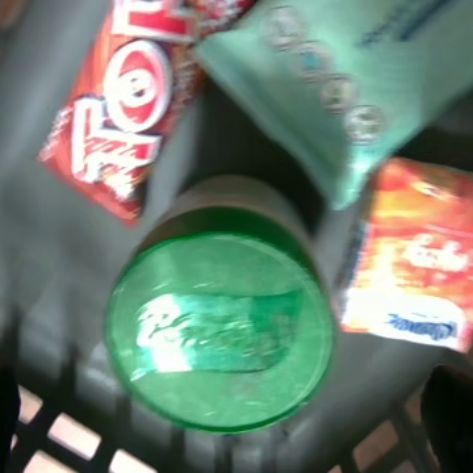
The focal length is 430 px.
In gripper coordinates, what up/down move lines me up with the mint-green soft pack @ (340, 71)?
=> 5.8cm up
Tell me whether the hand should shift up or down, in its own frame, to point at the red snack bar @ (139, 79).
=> Up
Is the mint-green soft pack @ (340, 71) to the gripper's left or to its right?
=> Right
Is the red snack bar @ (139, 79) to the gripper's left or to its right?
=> Left
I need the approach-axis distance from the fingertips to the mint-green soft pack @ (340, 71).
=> 9.4cm
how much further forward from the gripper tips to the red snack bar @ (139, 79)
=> 10.0cm
